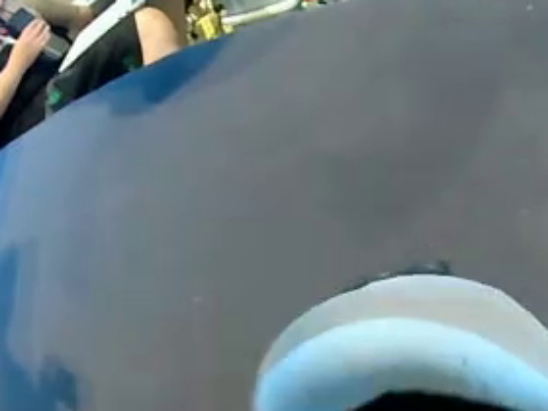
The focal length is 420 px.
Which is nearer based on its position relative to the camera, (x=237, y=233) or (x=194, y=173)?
(x=237, y=233)

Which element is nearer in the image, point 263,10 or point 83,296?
point 83,296

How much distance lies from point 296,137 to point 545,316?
0.166 meters

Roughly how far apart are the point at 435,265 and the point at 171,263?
14.9 centimetres

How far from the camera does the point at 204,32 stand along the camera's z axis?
1964 mm

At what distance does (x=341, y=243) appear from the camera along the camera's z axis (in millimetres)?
196

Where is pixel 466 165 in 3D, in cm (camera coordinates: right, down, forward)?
(9.3, -2.2, 18.8)

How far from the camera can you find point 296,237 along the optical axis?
20.8cm

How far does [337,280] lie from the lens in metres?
0.186

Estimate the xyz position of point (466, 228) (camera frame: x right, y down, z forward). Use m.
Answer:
(0.086, 0.009, 0.172)

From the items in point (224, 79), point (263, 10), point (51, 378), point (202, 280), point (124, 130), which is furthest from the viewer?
point (263, 10)

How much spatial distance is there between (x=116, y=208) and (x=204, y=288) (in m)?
0.116

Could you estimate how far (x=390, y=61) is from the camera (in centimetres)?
24.6

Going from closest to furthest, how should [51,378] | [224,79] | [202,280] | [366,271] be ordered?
1. [366,271]
2. [202,280]
3. [51,378]
4. [224,79]

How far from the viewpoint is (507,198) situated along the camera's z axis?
0.170 metres

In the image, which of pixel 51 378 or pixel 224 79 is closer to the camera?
pixel 51 378

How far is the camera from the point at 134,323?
23.3 cm

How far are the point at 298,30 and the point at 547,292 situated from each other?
0.839 feet

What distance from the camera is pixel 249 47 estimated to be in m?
0.317

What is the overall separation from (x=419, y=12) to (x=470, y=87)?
8.9 cm

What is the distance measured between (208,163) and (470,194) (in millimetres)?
161

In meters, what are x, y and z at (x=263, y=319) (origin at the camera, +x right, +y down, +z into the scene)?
(-0.006, 0.054, 0.194)

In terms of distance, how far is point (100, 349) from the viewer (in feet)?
0.779
